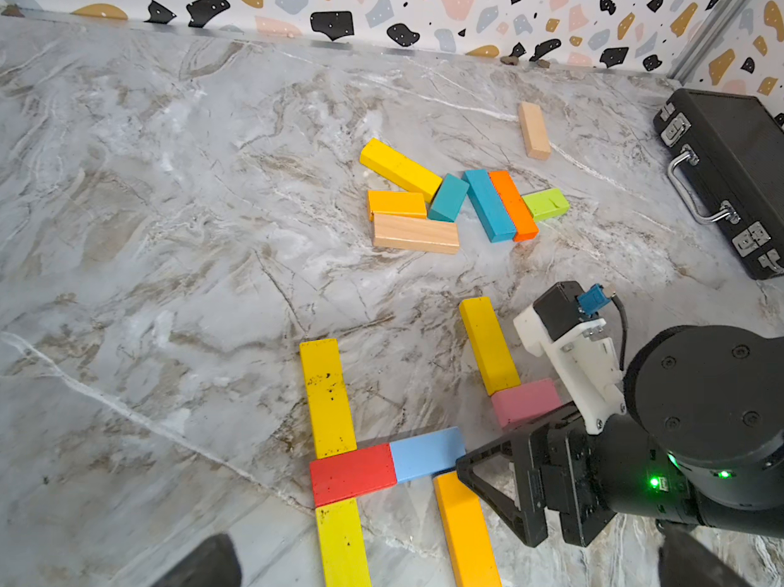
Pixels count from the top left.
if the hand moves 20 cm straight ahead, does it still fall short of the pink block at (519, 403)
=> yes
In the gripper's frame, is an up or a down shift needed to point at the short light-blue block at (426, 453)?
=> down
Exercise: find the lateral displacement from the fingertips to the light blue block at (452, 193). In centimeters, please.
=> right: 0.6 cm
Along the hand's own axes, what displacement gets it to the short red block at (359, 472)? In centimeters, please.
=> left: 6.4 cm / down: 15.4 cm / forward: 16.9 cm
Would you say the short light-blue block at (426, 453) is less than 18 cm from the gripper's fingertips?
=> no
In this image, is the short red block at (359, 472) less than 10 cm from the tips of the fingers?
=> no
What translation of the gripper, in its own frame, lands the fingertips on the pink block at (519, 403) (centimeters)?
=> right: 6.5 cm / down: 15.1 cm / forward: 24.2 cm
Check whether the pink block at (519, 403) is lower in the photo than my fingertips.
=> no
